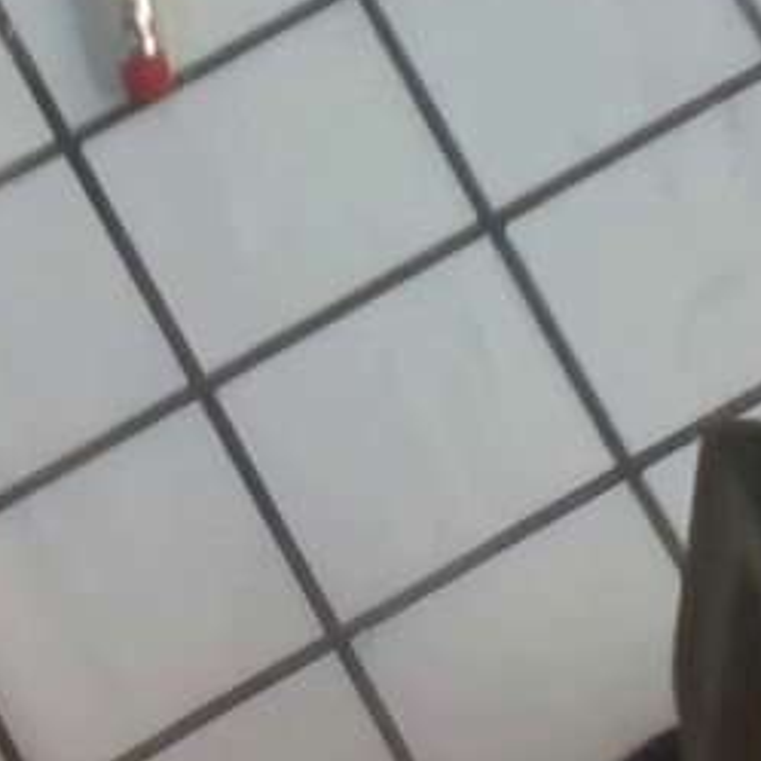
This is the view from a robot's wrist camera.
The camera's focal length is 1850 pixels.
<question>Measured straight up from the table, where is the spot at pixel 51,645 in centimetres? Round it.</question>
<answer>0cm</answer>
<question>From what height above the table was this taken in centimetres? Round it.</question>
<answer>26cm</answer>
